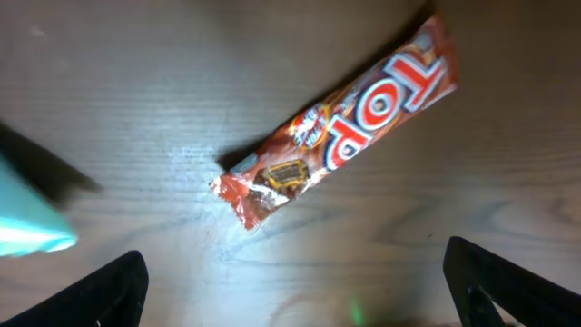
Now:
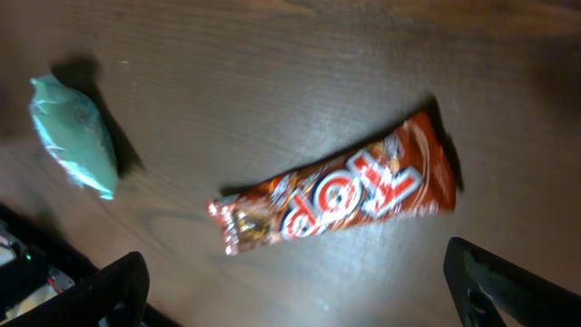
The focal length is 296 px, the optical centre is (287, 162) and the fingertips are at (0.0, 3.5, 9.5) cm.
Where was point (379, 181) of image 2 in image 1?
[417, 76]
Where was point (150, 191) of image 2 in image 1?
[113, 214]
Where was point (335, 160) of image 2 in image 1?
[368, 73]
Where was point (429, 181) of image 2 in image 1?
[449, 64]
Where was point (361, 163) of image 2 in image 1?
[401, 65]
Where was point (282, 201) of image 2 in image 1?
[315, 136]
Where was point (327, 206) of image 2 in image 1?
[374, 117]
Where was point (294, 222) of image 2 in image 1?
[339, 149]
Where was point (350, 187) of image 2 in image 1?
[394, 91]
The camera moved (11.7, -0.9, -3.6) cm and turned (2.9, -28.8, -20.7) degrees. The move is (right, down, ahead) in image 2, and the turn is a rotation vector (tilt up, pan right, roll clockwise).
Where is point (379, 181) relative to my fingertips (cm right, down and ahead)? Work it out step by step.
In image 1: (417, 76)
Lens distortion: small
Without the rotation = (417, 76) rotated by (-2.9, 28.8, 20.7) degrees = (704, 165)
Disparity in x = 704 - 379 = 325 px
Pixels from centre = 704 - 287 = 417 px
Depth = (focal length * move right - pixels from centre * move ahead) / disparity = (296 * 11.7 - 417 * (-3.6)) / 325 = (3463.2 - (-1501.2)) / 325 = 4964.4 / 325 = 15.3 cm
Right of the camera = (x - centre x) * depth / focal length = (379 - 287) * 15.3 / 296 = 4.8 cm
Down from the camera = (y - centre y) * depth / focal length = (181 - 162) * 15.3 / 296 = 1.0 cm
Offset = (right, down, depth) - fingertips = (4.8, 1.0, 15.3) - (0.0, 3.5, 9.5) = (4.8, -2.5, 5.8) cm
Would the fingertips close on that exact spot? no
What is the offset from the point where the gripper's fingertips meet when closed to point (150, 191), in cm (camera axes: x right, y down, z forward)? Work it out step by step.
In image 1: (113, 214)
Lens distortion: small
Without the rotation = (113, 214) rotated by (-2.9, 28.8, 20.7) degrees = (267, 189)
Disparity in x = 267 - 150 = 117 px
Pixels from centre = 267 - 287 = -20 px
Depth = (focal length * move right - pixels from centre * move ahead) / disparity = (296 * 11.7 - (-20) * (-3.6)) / 117 = (3463.2 - 72) / 117 = 3391.2 / 117 = 29.0 cm
Right of the camera: about -13.6 cm
Down from the camera: about 2.9 cm
Offset = (right, down, depth) - fingertips = (-13.6, 2.9, 29.0) - (0.0, 3.5, 9.5) = (-13.6, -0.6, 19.5) cm
Would the fingertips close on that exact spot? no
